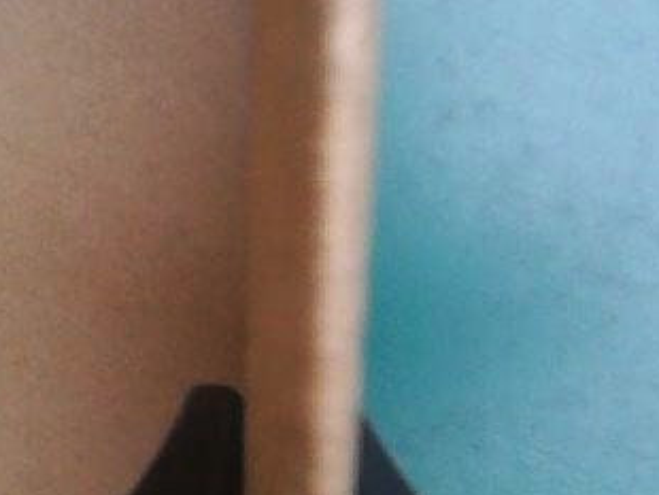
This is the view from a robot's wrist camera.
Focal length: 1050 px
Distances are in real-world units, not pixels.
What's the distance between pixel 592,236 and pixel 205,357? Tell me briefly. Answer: It's about 0.062 metres.
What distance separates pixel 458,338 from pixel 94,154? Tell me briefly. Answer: It's about 0.063 metres.
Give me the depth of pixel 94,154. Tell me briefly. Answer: 0.156 metres.
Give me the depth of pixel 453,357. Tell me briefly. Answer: Close to 0.167 metres.
